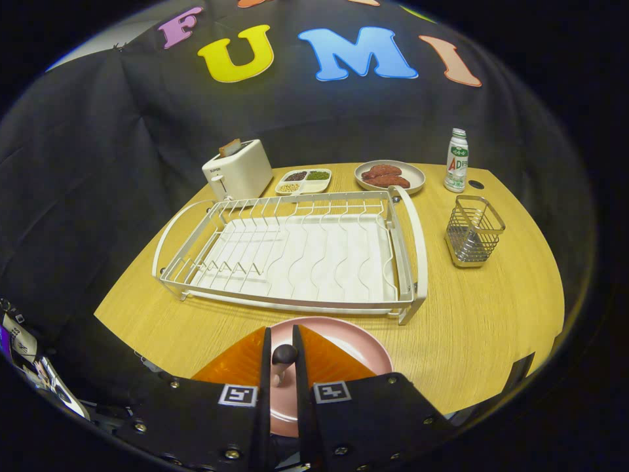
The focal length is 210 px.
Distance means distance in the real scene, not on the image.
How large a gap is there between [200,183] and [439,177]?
3.139 feet

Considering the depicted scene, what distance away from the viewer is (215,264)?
0.365m

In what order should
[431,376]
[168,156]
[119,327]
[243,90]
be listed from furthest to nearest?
[168,156] → [243,90] → [119,327] → [431,376]

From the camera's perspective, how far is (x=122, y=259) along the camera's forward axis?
0.665 m

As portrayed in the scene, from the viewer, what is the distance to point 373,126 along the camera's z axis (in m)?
0.616

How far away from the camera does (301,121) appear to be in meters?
0.638

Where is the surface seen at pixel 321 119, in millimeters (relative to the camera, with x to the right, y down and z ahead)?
(40, -448, 626)

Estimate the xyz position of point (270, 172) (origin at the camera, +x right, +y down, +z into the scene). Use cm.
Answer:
(-13.7, -23.8, 65.6)

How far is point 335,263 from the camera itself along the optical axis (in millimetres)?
345

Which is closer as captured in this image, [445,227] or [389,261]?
[389,261]

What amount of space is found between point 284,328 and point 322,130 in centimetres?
68.8

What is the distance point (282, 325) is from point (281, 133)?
0.701 meters

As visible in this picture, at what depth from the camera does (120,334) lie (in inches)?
10.03

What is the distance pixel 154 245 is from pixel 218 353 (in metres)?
0.457

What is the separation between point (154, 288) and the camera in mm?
358

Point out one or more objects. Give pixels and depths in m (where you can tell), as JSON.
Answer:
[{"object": "round light-wood table", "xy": [484, 328]}, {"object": "dark-tipped spoon handle", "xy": [284, 355]}, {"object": "white wire dish rack", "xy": [290, 252]}, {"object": "round pink plate", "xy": [353, 344], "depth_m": 0.222}, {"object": "small wire-mesh basket", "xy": [474, 231]}]

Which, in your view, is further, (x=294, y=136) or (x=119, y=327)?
(x=294, y=136)

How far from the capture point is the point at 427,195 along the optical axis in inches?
19.18
